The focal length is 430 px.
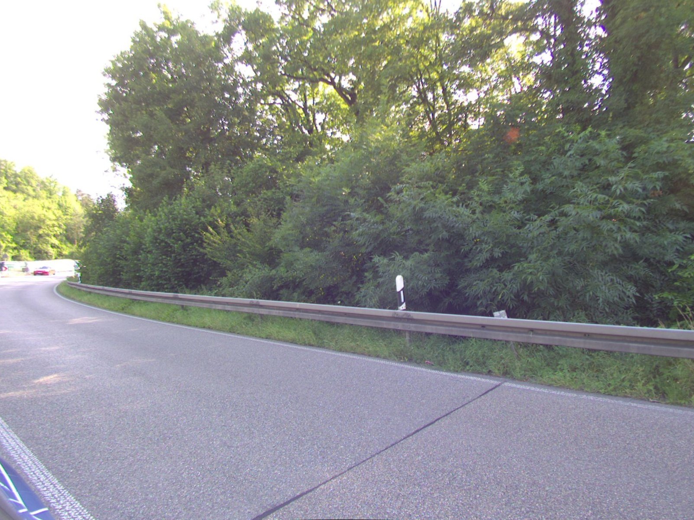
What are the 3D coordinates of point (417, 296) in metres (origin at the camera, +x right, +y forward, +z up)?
(1.23, 7.60, -0.62)

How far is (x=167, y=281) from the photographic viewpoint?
17588 millimetres

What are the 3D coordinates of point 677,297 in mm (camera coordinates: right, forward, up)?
(5269, 6912, -581)

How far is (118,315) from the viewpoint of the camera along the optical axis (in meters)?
14.3

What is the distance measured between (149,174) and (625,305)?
83.8 feet

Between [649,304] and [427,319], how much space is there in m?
4.36

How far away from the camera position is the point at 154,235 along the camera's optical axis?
17.3m

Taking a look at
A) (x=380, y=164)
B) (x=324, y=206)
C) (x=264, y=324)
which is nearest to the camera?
(x=264, y=324)

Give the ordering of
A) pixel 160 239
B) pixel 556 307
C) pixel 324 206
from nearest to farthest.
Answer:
pixel 556 307 → pixel 324 206 → pixel 160 239

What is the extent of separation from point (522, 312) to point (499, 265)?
1385mm

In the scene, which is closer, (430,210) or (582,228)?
(582,228)

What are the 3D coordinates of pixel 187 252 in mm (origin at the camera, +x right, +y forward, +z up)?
(-6284, 17014, 293)

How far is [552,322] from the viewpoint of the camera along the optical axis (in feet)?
21.8

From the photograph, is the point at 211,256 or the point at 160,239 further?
the point at 160,239

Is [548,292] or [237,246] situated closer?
[548,292]

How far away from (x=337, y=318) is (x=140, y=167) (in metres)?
24.8

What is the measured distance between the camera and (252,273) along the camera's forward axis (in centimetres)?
1412

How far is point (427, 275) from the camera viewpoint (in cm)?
751

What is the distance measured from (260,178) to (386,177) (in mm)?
12906

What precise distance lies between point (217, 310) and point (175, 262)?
7.41 m

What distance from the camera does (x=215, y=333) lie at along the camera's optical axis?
32.6ft

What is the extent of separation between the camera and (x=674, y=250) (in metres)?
8.27

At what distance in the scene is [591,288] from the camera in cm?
624
